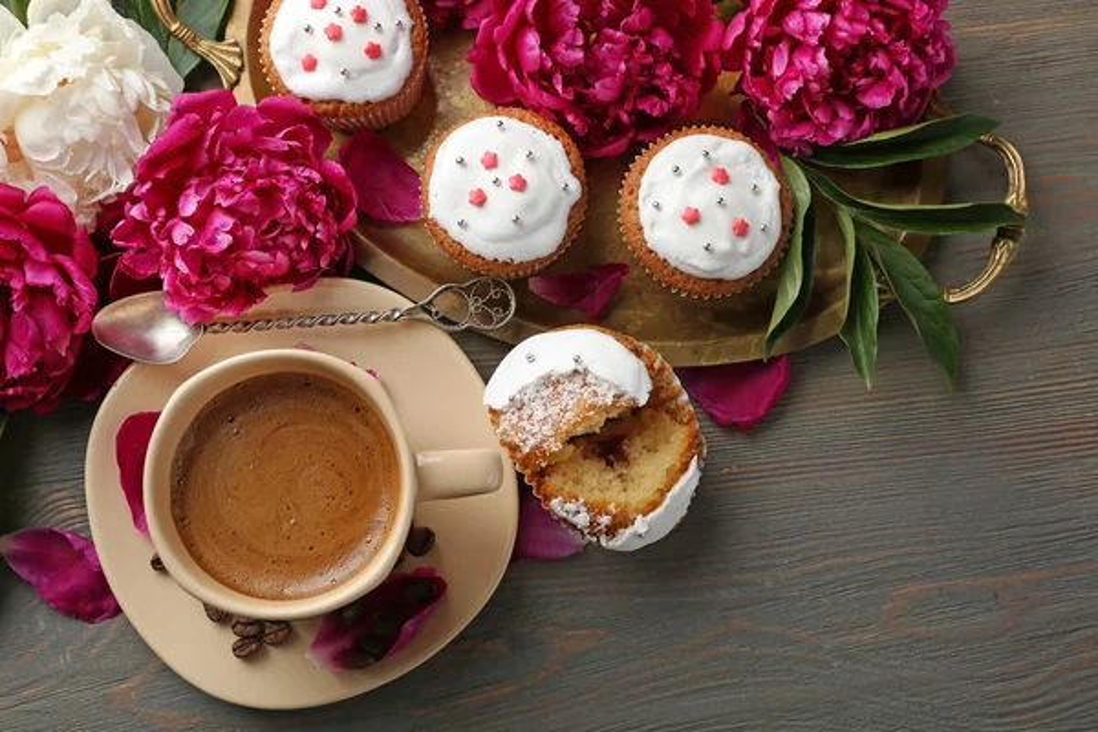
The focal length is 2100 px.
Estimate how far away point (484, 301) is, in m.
0.76
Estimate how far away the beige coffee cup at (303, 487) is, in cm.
72.1
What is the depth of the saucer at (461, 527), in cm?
77.0
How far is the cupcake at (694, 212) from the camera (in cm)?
78.0
